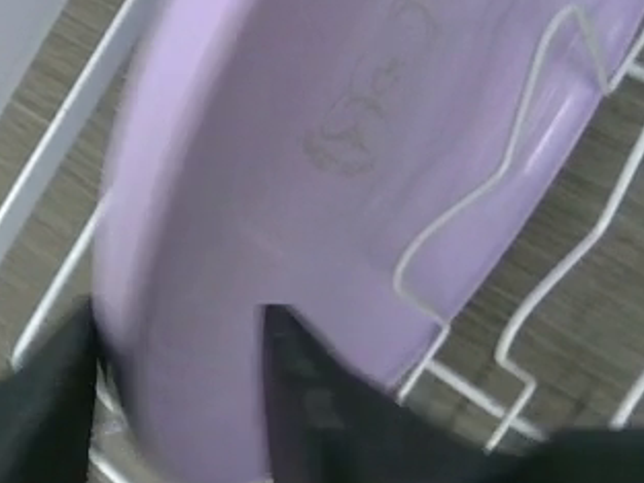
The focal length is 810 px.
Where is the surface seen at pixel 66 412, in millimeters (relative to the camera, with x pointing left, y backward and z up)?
(33, -102, -22)

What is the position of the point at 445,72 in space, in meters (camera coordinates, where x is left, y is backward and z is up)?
(-0.029, -0.200, 0.041)

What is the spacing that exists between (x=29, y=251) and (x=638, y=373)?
9.02 inches

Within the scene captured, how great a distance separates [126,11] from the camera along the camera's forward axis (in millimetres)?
324

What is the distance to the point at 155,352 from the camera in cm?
14.4

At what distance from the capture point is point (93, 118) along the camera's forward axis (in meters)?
0.326

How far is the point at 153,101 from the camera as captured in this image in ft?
0.384

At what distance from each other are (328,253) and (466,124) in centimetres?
5.3

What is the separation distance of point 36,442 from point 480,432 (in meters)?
0.207

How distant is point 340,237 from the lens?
20.6 centimetres

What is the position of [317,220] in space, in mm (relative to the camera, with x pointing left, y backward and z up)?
(1, -193, 5)

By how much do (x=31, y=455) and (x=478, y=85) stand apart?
0.165 meters

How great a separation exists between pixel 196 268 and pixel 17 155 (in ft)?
0.710

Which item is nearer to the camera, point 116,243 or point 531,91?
point 116,243

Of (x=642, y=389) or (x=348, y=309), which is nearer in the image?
(x=348, y=309)

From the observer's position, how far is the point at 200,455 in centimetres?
17.3

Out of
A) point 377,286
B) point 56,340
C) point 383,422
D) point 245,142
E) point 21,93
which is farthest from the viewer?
point 21,93

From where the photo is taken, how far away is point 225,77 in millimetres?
118

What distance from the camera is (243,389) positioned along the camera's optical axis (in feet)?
0.606

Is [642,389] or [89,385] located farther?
[642,389]

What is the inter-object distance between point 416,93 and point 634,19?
0.093 meters

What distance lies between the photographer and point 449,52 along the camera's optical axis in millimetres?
196

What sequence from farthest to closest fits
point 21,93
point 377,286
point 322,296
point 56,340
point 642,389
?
1. point 21,93
2. point 642,389
3. point 377,286
4. point 322,296
5. point 56,340
